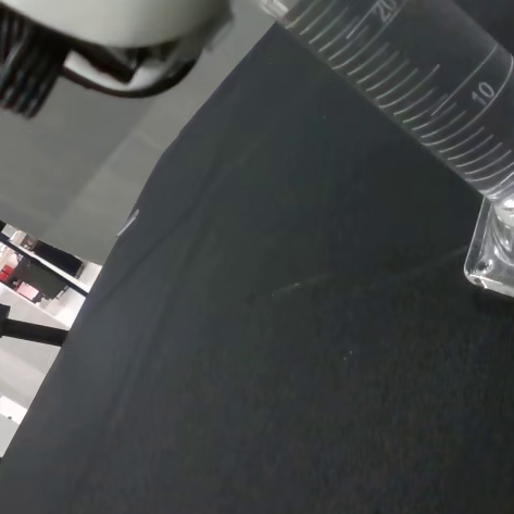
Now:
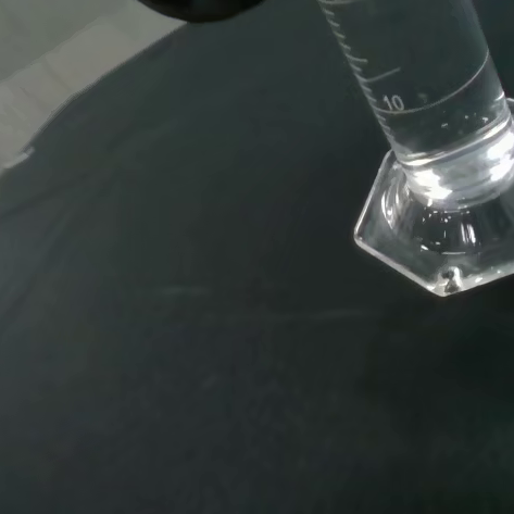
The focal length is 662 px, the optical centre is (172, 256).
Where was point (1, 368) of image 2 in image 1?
[155, 403]
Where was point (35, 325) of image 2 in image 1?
[175, 356]
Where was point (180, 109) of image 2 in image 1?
[262, 122]
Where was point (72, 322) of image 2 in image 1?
[208, 341]
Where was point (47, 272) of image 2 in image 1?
[175, 307]
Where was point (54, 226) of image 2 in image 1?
[173, 266]
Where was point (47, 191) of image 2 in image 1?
[159, 239]
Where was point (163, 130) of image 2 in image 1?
[251, 147]
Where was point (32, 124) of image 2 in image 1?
[137, 195]
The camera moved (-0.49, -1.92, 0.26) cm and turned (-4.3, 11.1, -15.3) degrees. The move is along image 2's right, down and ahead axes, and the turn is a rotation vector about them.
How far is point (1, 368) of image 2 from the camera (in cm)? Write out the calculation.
Same point in image 1: (155, 403)
Lens distortion: small
With the camera's turn undone = (155, 403) rotated by (4.3, -11.1, 15.3) degrees = (-6, 329)
Shift in y = 329 - 368 = -39 px
Pixels from centre = 329 - 256 = 73 px
Depth = (focal length * move down - pixels from centre * move ahead) / shift = (662 * (-1.92) - 73 * 0.26) / (-39) = (-1271.04 - 18.98) / (-39) = -1290.02 / (-39) = 33.1 cm
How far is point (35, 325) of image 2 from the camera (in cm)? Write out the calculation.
Same point in image 1: (175, 356)
Lens distortion: small
With the camera's turn undone = (175, 356) rotated by (4.3, -11.1, 15.3) degrees = (27, 288)
Shift in y = 288 - 325 = -37 px
Pixels from centre = 288 - 256 = 32 px
Depth = (focal length * move down - pixels from centre * move ahead) / shift = (662 * (-1.92) - 32 * 0.26) / (-37) = (-1271.04 - 8.32) / (-37) = -1279.36 / (-37) = 34.6 cm
